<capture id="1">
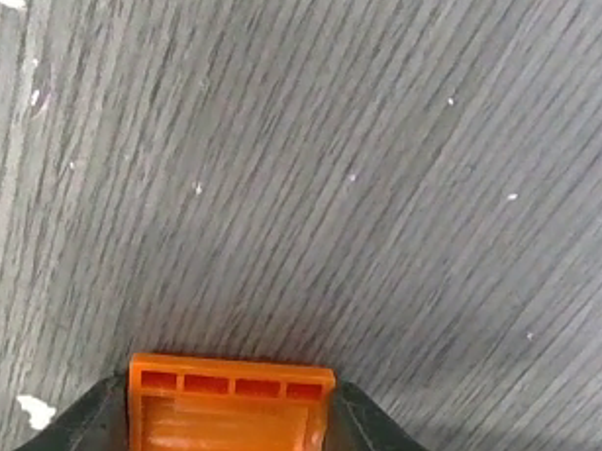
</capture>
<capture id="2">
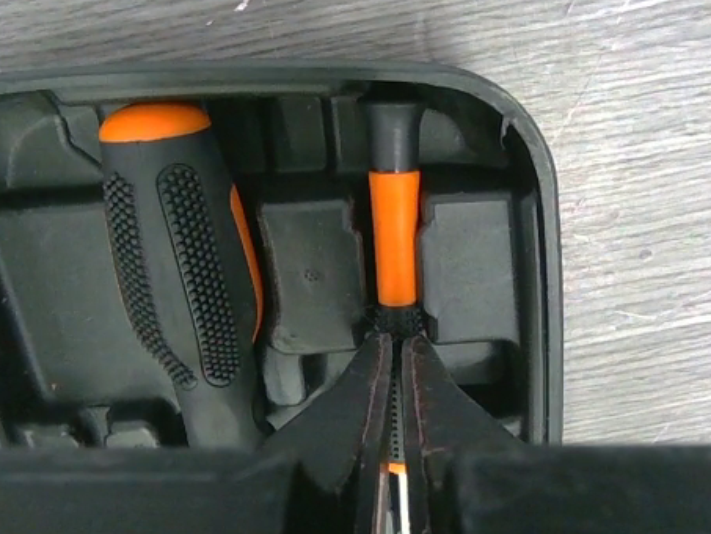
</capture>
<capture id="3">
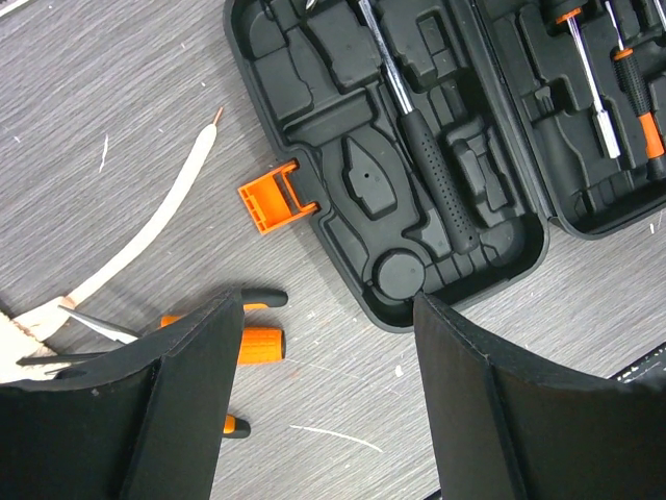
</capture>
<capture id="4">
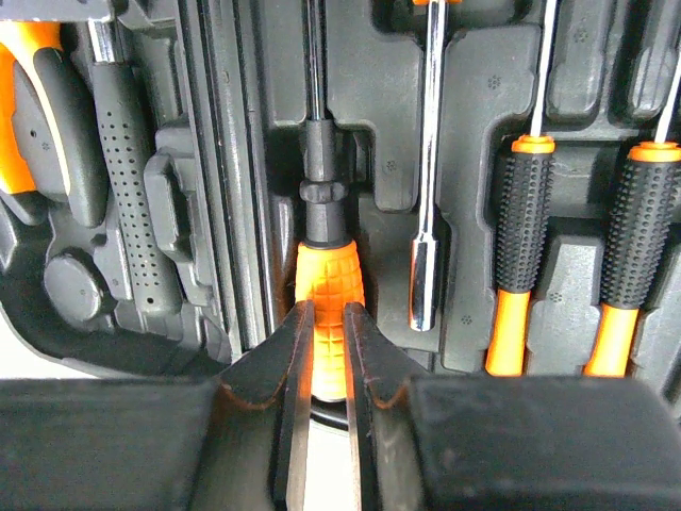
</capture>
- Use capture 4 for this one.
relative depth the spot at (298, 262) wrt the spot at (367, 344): 46 mm
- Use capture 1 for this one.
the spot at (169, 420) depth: 137 mm
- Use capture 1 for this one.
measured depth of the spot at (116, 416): 117 mm
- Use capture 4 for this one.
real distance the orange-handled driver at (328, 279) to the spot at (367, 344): 44 mm
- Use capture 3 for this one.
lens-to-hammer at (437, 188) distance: 282 mm
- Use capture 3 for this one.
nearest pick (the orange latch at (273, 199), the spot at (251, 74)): the spot at (251, 74)
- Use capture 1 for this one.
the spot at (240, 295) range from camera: 132 mm
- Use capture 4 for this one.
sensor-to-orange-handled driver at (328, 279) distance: 140 mm
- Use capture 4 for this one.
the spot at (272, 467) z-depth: 62 mm
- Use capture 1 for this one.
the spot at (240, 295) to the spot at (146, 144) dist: 33 mm
